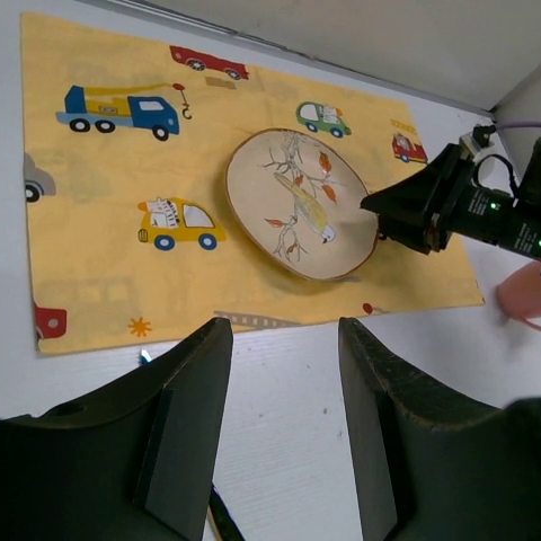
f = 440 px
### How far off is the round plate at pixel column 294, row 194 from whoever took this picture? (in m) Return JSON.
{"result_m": 0.523}

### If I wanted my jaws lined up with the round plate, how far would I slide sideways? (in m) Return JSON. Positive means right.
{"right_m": 0.001}

